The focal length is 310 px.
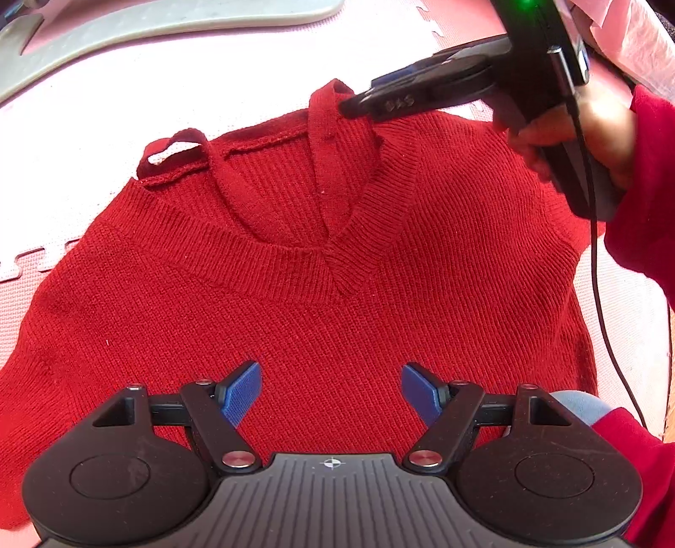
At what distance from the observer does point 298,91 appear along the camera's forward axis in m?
0.280

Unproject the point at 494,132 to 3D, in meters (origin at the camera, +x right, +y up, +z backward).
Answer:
(0.183, 0.176, -0.303)

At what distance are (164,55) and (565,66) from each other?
0.391m

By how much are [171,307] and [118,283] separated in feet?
0.171

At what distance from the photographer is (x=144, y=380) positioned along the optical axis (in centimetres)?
20.2

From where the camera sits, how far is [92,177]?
0.223 m

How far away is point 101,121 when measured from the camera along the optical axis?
0.230 m

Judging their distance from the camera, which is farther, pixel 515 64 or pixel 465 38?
pixel 465 38

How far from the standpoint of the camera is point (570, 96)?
0.103 metres

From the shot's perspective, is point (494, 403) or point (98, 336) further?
point (98, 336)

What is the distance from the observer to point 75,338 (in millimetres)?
188

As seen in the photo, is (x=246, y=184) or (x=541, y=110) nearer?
(x=541, y=110)

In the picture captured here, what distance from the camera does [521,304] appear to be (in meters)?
0.275

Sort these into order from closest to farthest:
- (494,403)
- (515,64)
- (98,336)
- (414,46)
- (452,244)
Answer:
(494,403), (515,64), (98,336), (452,244), (414,46)

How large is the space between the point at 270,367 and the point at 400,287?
123mm

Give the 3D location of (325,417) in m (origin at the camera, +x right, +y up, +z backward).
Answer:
(-0.009, -0.105, -0.230)

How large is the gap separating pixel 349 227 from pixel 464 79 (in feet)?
0.490

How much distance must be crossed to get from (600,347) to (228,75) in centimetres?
57.2

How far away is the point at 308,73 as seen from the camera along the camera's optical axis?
0.941 feet

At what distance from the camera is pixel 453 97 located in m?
0.137

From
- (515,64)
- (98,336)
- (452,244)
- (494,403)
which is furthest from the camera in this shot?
(452,244)

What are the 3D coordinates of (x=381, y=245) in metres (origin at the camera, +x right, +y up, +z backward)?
(0.037, 0.031, -0.258)

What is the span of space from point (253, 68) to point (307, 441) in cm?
36.6
